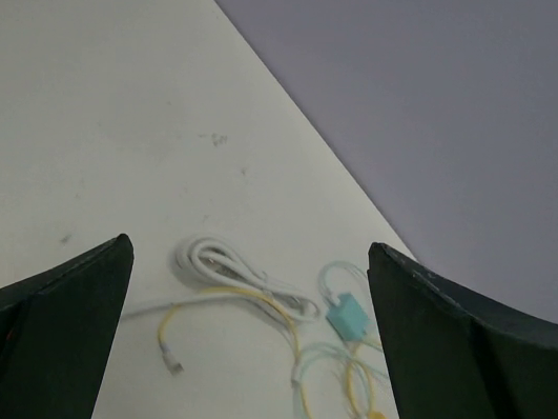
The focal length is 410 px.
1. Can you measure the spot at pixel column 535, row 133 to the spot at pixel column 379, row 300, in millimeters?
Looks like 486 mm.
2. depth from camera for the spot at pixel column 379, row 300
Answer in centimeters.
It's roughly 13.5 cm from the lens.
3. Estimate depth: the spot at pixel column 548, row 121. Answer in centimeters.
Its depth is about 49.7 cm.
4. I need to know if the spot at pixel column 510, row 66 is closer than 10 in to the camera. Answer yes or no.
No.
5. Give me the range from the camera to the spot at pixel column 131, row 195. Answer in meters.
Maybe 0.399 m.
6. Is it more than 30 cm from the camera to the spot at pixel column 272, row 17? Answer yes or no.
Yes.
